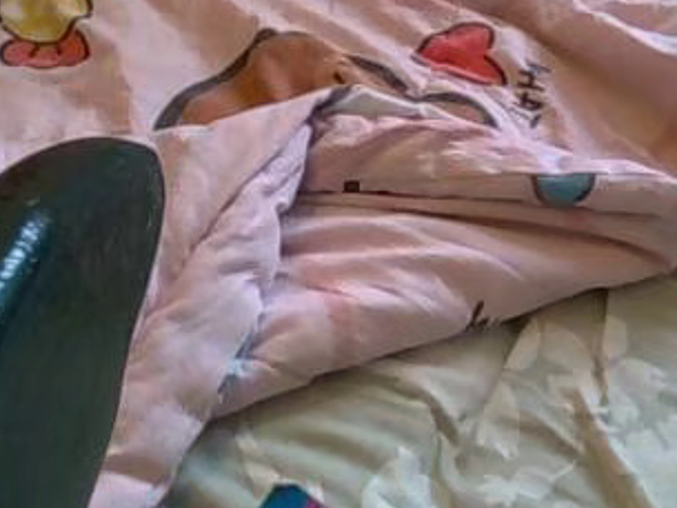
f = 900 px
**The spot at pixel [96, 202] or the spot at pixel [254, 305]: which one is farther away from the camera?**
the spot at pixel [254, 305]

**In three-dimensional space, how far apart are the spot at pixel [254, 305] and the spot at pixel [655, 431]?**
20.8 cm

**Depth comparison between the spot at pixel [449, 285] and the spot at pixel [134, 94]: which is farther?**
the spot at pixel [134, 94]

